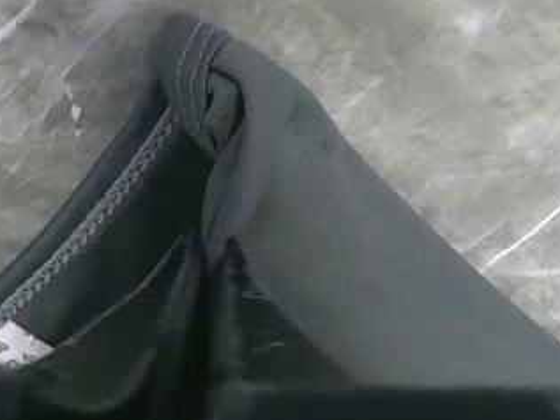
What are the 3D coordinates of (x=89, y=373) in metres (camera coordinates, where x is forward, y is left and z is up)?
(0.076, 0.021, -0.018)

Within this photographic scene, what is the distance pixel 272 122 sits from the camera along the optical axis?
6.23 inches

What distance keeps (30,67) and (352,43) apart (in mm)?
71

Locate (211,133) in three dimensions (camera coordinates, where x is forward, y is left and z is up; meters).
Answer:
(0.154, 0.016, 0.017)

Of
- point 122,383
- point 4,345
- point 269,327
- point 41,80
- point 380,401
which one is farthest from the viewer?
point 4,345

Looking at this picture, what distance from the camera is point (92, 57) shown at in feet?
0.460

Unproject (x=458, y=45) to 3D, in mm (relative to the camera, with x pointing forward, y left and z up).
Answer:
(168, -43, 40)

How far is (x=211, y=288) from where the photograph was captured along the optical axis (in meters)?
0.113

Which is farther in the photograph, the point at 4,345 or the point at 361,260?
the point at 361,260

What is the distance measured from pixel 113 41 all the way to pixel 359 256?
8.7cm

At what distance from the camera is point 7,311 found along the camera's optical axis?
6.20 inches

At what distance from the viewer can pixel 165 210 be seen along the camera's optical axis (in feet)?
0.527

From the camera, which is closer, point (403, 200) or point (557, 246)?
point (403, 200)

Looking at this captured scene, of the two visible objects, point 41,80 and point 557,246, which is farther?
point 557,246

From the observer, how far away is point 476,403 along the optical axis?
0.034 metres

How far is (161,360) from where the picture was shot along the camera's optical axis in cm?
8.3

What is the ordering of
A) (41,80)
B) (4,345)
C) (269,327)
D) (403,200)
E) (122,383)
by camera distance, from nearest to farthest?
(122,383)
(269,327)
(41,80)
(4,345)
(403,200)

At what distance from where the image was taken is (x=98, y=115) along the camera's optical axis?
0.146 meters

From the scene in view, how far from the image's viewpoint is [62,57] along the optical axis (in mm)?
138

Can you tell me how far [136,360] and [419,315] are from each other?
136 millimetres

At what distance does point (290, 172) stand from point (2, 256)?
2.73 inches

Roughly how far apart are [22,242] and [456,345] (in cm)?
13.3

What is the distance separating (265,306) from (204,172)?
63 millimetres
